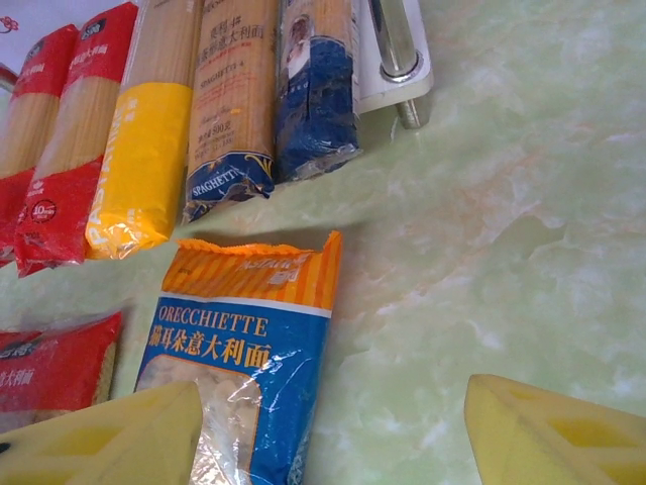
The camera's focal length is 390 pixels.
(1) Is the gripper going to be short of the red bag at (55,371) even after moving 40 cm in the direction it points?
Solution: no
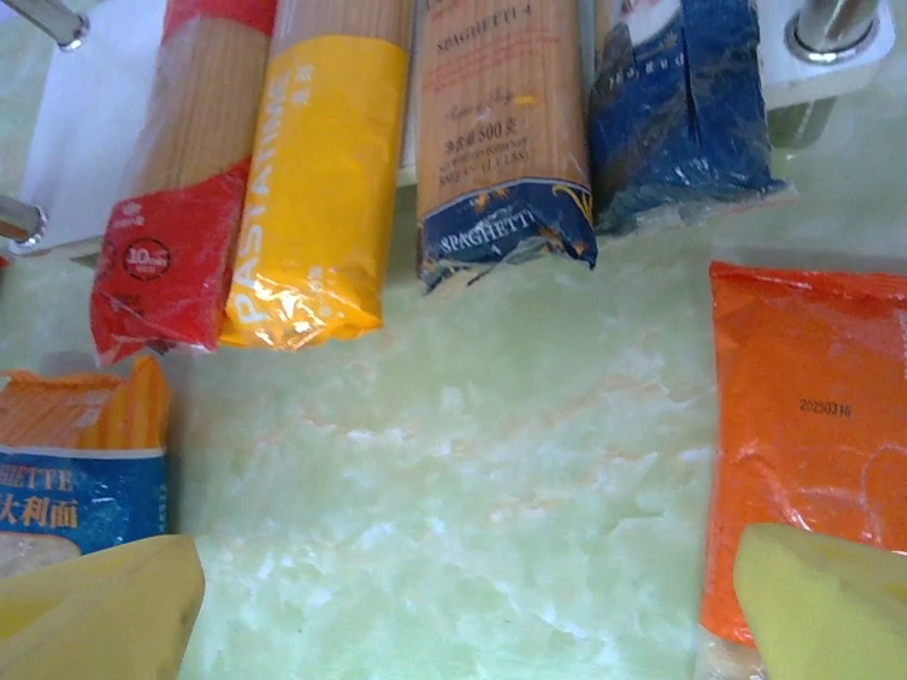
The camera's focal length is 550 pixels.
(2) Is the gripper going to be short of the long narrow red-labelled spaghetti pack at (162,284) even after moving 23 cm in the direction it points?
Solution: no
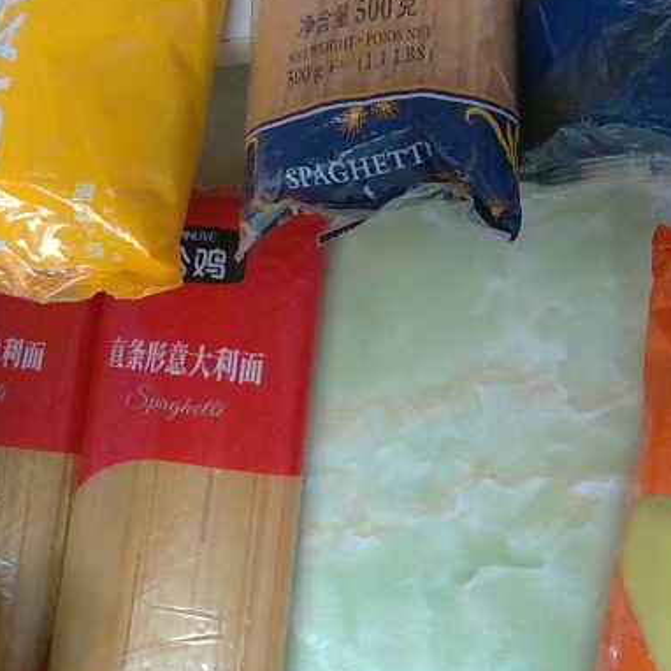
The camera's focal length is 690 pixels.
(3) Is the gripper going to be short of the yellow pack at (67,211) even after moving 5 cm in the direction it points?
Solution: yes
